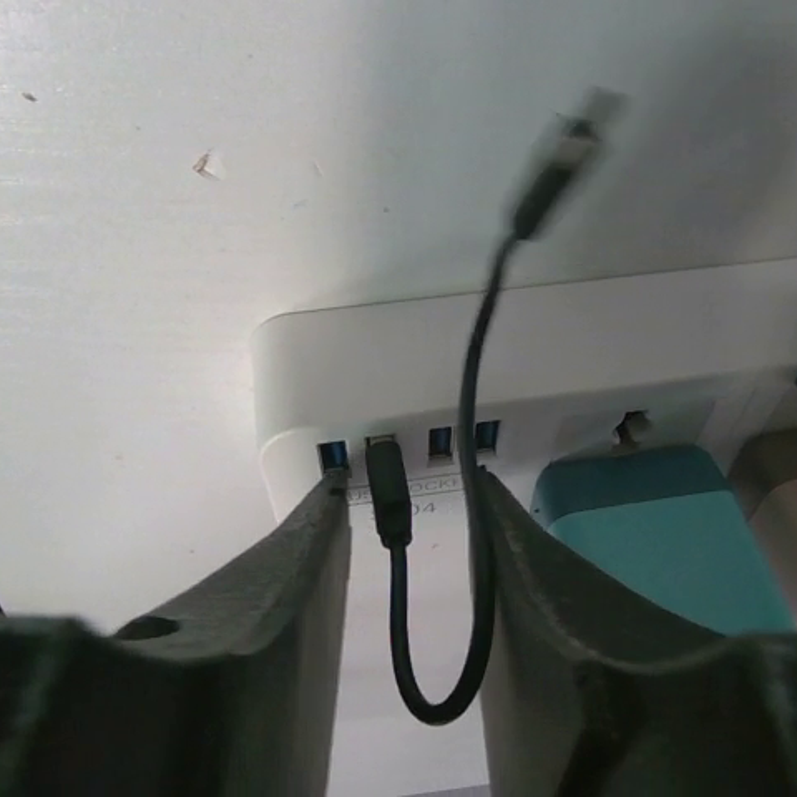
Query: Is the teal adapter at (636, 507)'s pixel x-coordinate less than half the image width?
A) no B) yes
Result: A) no
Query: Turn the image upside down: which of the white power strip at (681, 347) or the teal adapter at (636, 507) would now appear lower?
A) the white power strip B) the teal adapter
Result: A) the white power strip
